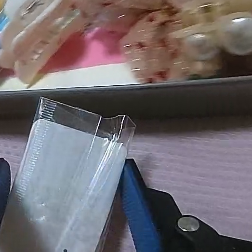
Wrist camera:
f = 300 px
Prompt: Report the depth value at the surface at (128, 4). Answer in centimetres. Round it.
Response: About 16 cm.

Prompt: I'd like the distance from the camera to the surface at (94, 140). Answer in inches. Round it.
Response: About 4 in.

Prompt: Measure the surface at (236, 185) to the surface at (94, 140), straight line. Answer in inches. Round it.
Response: About 3 in.

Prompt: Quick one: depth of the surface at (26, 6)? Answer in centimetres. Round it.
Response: About 16 cm.

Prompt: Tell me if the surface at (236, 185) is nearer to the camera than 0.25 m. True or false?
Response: True.

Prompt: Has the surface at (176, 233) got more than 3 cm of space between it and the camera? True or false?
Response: True.

